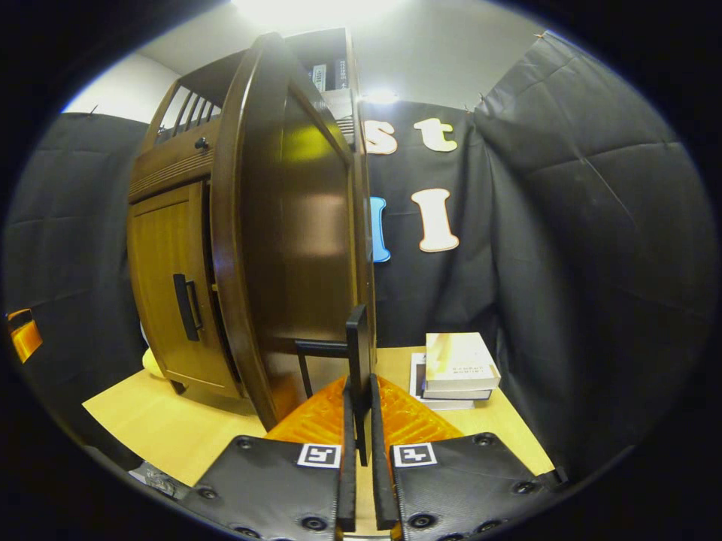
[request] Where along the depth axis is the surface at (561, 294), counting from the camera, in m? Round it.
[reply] Around 0.57 m
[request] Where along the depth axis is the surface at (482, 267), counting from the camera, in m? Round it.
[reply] Around 1.01 m
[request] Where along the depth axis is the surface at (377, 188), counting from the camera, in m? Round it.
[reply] Around 1.06 m
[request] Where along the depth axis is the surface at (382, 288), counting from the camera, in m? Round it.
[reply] Around 1.10 m
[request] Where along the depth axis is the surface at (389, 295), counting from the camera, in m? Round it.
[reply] Around 1.10 m
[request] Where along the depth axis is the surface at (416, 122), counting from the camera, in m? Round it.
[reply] Around 1.06 m
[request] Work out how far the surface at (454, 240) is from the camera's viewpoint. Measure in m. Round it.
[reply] Around 1.04 m
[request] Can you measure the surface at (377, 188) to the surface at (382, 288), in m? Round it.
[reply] Around 0.53 m
